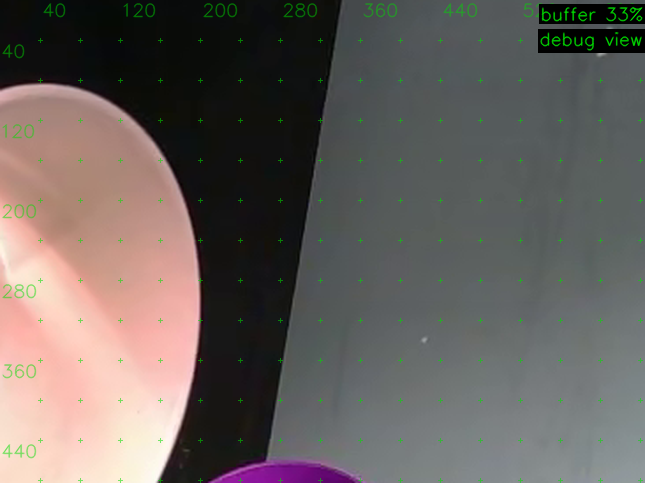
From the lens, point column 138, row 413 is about twenty-two centimetres away.
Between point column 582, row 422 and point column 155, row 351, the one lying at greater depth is point column 582, row 422.
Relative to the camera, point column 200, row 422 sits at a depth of thirty-nine centimetres.
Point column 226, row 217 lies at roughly forty centimetres from the camera.
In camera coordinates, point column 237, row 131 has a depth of forty-one centimetres.
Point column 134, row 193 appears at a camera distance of twenty-one centimetres.
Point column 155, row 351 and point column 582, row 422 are fifty-eight centimetres apart.
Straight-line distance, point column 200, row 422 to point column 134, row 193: twenty-two centimetres.
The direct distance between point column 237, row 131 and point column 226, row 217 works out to five centimetres.
